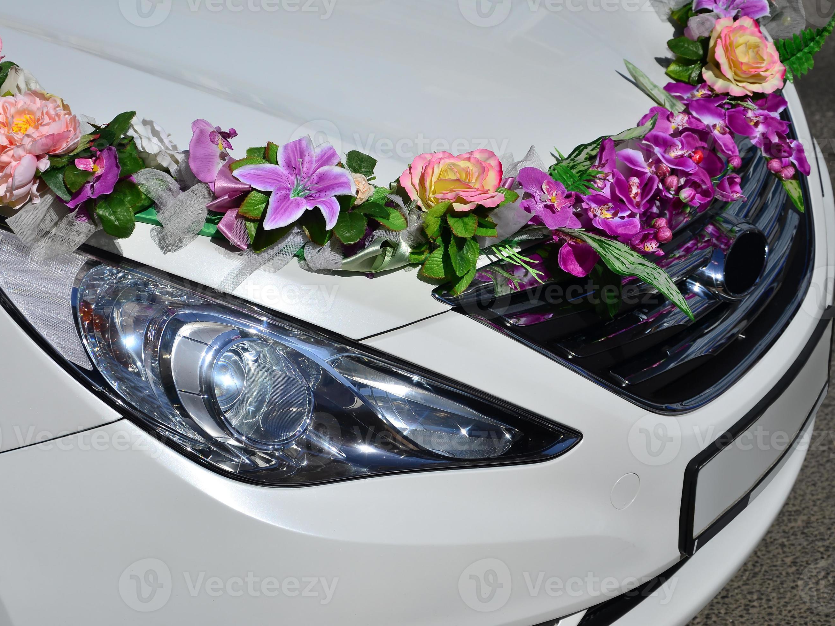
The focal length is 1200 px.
1. What does the green leaf at (633, 266) measure across? Tell me briefly.
A grasp on the green leaf at (633, 266) requires a jaw opening of about 3 centimetres.
2. How long would the green leaf at (633, 266) be if I held it up to a ruler? Tell me briefly.
Judging from the image, the green leaf at (633, 266) is about 18 centimetres long.
3. How far does the camera sit from the headlight lens? Tell me briefly.
From the viewpoint of this photo, the headlight lens is 129 centimetres away.
